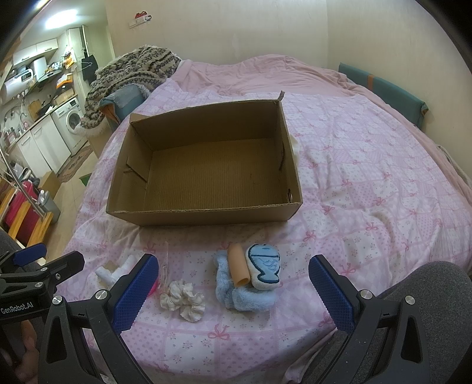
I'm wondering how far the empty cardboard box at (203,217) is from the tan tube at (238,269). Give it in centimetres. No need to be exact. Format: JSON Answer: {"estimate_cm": 9}
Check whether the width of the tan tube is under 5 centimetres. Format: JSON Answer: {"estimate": true}
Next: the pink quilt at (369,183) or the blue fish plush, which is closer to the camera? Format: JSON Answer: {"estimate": "blue fish plush"}
